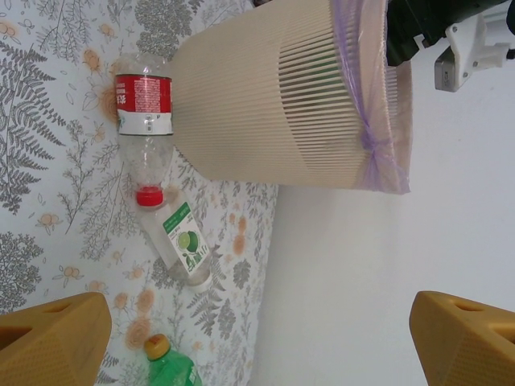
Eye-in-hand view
Prompt: From the viewpoint of the camera, is the floral cloth at x=72, y=239 to the right or left of the green bottle at x=172, y=369?
Response: left

Prompt: Gripper to the right of the yellow cap at x=158, y=345? (Y/N)
Response: Y

Prompt: Does a 100 millimetres forward stroke of the gripper leave the fingertips short of the floral cloth at x=72, y=239? (Y/N)
Response: Y

Prompt: Is the green bottle at x=172, y=369 down or up from the floral cloth at x=72, y=239 as it appears in the image?
Response: down

Prompt: Gripper should avoid the yellow cap at x=158, y=345. Up or down in the image?
Response: up

